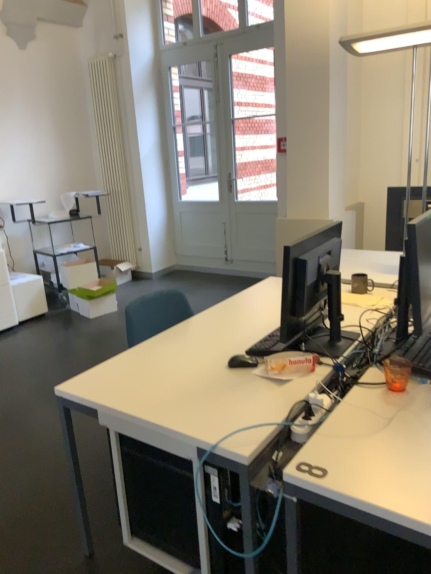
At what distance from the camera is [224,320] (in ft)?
7.36

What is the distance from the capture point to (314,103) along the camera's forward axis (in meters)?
3.41

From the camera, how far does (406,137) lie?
381cm

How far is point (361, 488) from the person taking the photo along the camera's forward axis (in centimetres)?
110

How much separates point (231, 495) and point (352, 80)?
12.2 feet

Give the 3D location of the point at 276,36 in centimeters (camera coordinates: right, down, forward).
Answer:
(43, -172, 337)

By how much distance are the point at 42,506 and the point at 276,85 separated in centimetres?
303

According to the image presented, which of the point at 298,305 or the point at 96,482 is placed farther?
the point at 96,482

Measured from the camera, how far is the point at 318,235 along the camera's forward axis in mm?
1858

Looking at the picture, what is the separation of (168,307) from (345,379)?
92 cm

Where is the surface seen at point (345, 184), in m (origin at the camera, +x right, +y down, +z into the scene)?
(1.18, -0.87, 4.31)

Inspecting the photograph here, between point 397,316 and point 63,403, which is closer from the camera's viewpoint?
point 63,403

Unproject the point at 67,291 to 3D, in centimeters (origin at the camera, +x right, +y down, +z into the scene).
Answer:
(-149, 11, 484)

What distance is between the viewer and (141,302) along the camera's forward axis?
2.27 m

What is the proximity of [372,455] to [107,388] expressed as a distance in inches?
35.0

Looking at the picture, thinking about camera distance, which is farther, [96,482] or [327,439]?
[96,482]

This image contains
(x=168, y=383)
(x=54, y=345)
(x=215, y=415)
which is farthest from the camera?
(x=54, y=345)

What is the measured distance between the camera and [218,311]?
237cm

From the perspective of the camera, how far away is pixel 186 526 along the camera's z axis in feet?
5.00

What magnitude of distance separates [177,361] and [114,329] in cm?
253

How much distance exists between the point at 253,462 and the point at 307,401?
32cm

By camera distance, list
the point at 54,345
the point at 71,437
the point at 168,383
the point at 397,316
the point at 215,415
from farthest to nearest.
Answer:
the point at 54,345
the point at 397,316
the point at 71,437
the point at 168,383
the point at 215,415

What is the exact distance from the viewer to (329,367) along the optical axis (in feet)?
5.58
